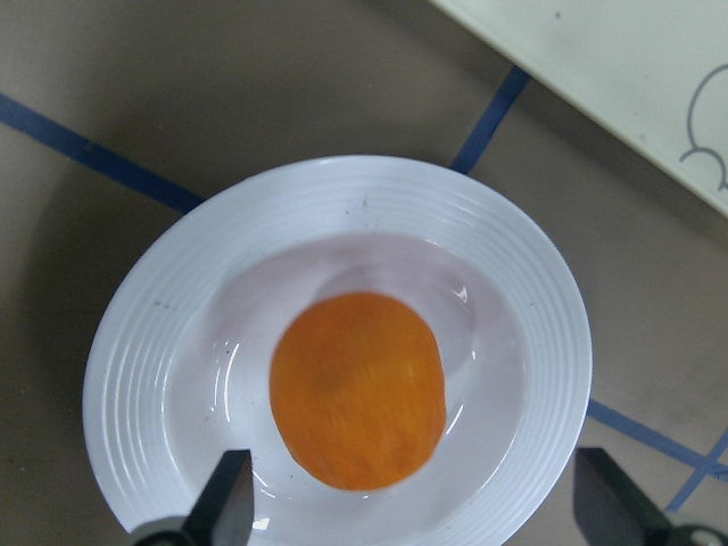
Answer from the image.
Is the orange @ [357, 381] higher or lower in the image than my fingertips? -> higher
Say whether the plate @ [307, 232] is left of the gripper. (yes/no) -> yes
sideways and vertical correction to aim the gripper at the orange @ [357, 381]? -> left by 17 mm / up by 4 mm
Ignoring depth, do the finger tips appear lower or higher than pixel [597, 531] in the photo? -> higher
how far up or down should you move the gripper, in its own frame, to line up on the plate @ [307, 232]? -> up by 69 mm
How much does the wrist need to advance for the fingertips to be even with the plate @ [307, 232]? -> about 61 mm
